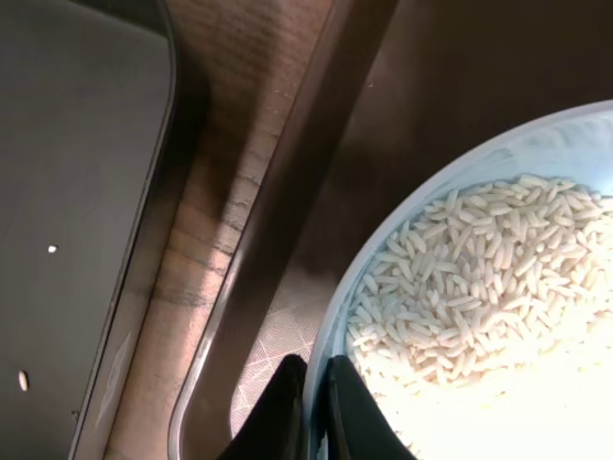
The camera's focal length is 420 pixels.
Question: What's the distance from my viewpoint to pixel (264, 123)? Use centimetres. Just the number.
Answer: 11.1

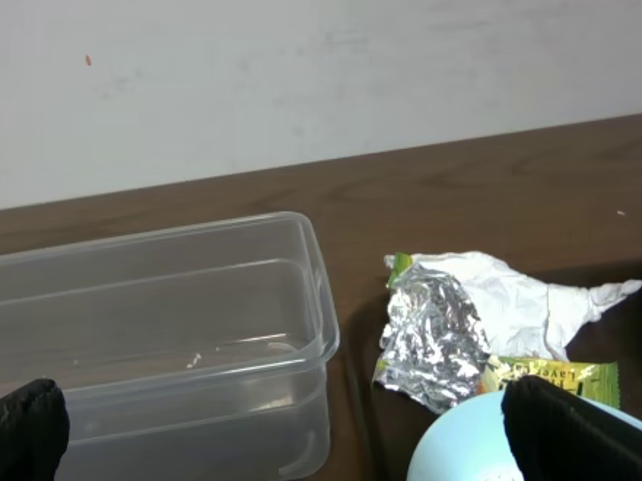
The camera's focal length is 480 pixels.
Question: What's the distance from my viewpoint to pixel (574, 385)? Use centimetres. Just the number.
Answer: 26.7

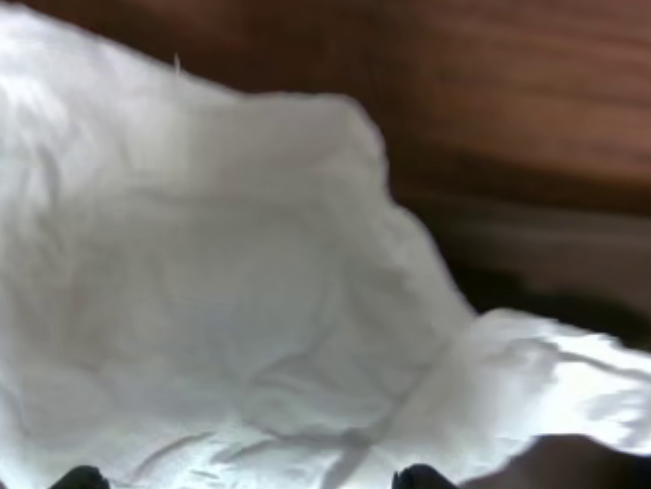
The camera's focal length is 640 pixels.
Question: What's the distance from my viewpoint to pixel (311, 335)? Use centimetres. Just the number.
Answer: 11.3

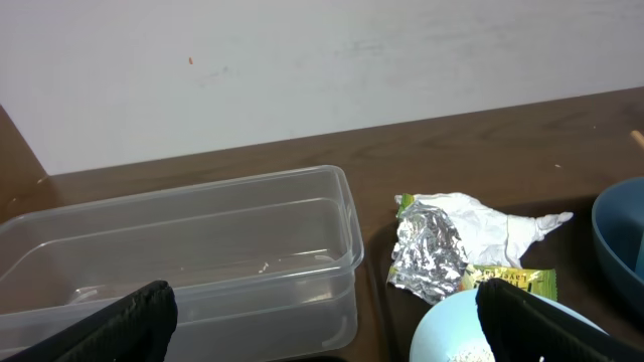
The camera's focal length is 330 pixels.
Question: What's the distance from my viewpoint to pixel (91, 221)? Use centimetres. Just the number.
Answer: 31.6

